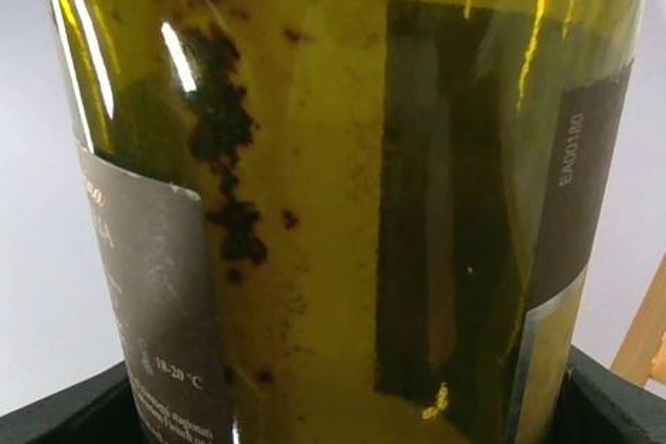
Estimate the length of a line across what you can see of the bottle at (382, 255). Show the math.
Physical span ≈ 6.0 cm
Opposite edges: (102, 255), (587, 255)
Span in pixels = 587 - 102 = 485 px
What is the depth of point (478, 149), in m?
0.061
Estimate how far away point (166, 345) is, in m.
0.074
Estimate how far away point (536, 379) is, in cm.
8.1
